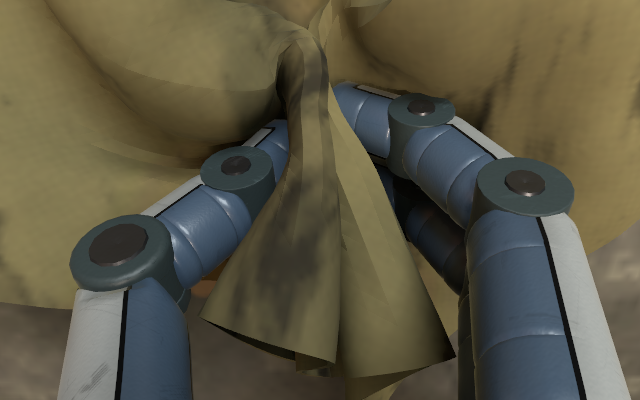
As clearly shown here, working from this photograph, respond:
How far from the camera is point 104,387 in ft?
0.20

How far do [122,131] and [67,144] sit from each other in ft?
0.04

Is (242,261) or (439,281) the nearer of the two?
(242,261)

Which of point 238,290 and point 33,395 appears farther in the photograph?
point 33,395

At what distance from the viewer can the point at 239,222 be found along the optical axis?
3.68 inches

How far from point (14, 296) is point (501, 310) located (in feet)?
0.31

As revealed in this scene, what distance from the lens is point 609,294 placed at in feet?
0.49

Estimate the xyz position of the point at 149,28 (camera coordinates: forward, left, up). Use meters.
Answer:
(0.079, 0.029, 0.029)

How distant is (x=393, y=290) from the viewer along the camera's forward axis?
0.289 ft

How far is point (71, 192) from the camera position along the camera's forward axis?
0.10 metres

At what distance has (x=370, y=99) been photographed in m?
0.10

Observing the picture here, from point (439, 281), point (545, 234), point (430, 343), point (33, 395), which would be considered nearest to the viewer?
point (545, 234)

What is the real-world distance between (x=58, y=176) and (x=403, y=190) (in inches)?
2.93

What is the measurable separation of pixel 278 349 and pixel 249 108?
0.06m

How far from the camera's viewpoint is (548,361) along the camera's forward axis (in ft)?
0.17

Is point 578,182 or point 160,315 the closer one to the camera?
point 160,315

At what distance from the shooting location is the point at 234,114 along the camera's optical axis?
0.09 meters

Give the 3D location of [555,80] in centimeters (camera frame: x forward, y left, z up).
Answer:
(9.1, -4.6, 2.3)

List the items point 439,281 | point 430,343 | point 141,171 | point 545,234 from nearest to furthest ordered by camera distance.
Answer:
point 545,234 < point 430,343 < point 141,171 < point 439,281

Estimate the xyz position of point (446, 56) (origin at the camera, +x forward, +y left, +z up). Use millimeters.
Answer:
(84, -23, 26)

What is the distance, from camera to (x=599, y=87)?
0.295 ft

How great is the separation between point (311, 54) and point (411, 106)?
0.02m
